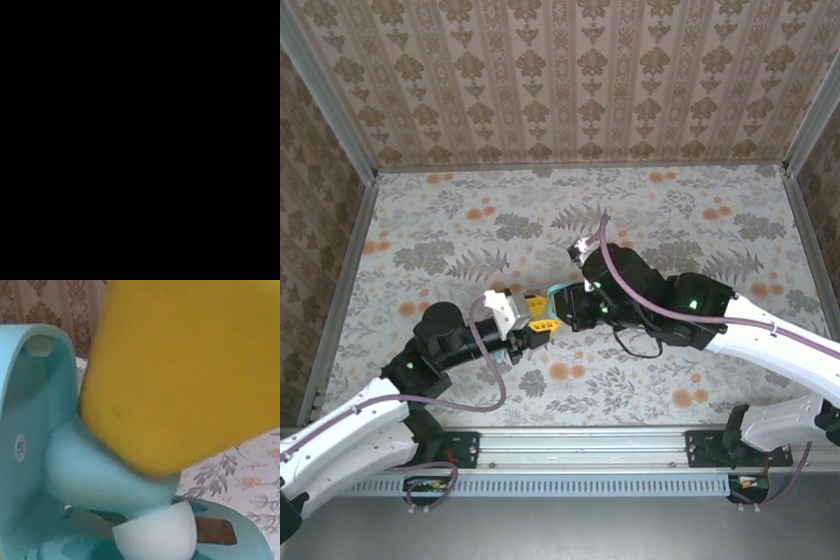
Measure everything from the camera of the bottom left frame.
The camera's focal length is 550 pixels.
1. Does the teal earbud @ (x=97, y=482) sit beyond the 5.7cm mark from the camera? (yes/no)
Yes
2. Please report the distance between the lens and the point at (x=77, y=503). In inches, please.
3.2in
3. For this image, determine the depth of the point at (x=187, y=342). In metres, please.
0.058m
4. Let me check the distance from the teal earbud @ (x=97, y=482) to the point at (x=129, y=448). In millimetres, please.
9mm
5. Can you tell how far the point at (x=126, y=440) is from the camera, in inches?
2.8in
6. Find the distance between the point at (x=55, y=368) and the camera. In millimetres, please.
88mm
